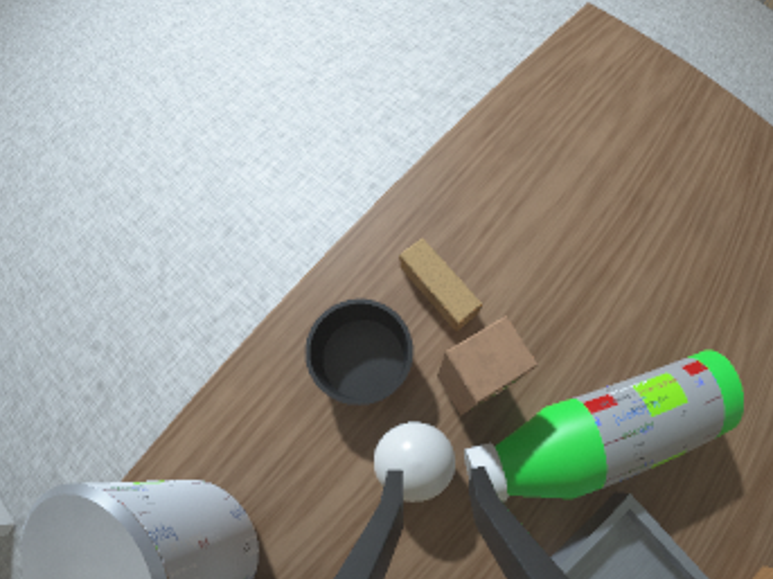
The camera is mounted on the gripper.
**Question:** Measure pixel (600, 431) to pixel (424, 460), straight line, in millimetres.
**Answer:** 81

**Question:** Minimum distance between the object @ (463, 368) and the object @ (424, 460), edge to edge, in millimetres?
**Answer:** 15

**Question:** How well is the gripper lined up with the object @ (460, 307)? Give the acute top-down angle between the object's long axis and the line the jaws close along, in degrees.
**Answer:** 52

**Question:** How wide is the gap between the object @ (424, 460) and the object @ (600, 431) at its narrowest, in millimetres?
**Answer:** 5

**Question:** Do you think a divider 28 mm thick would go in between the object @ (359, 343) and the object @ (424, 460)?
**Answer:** no

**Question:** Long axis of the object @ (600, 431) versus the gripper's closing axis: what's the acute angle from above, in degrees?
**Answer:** 12

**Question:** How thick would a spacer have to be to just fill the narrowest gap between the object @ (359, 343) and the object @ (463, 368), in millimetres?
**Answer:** 14

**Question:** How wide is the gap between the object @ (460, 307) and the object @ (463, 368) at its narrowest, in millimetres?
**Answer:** 16

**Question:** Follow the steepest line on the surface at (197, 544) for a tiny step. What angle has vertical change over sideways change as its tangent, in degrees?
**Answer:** 90

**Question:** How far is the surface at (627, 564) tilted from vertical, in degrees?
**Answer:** 90

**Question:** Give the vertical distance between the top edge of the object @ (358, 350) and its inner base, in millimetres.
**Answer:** 22

